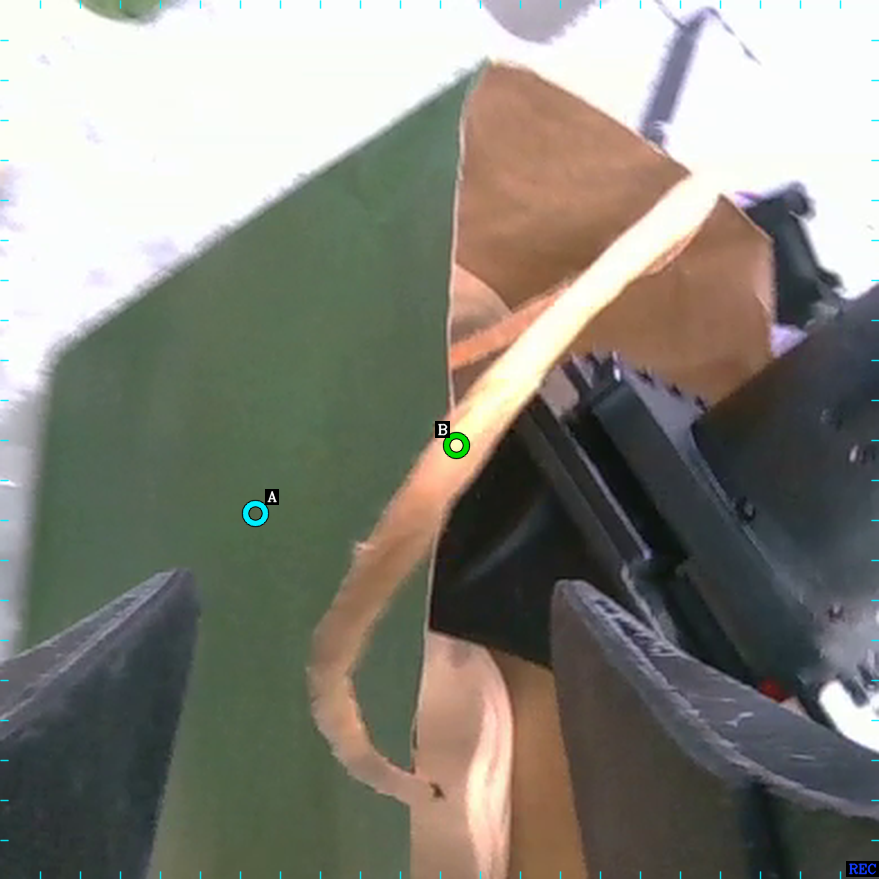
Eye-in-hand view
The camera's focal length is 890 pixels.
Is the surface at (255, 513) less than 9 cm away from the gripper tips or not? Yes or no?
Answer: Yes.
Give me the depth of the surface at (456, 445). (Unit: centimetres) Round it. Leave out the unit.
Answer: 13
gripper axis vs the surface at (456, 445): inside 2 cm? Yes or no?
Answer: No.
